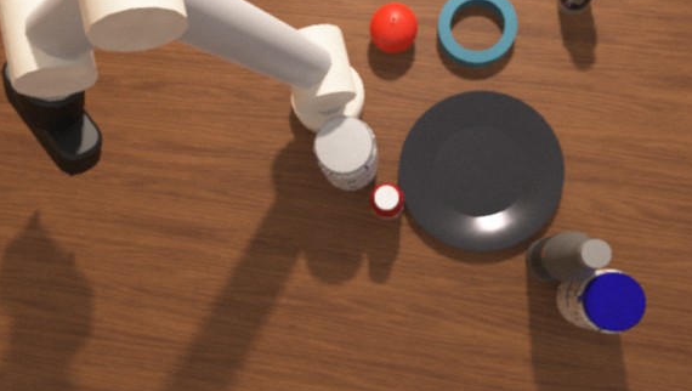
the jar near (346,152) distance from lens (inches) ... 33.4
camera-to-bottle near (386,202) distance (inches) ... 34.7
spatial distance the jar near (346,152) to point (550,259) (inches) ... 10.8
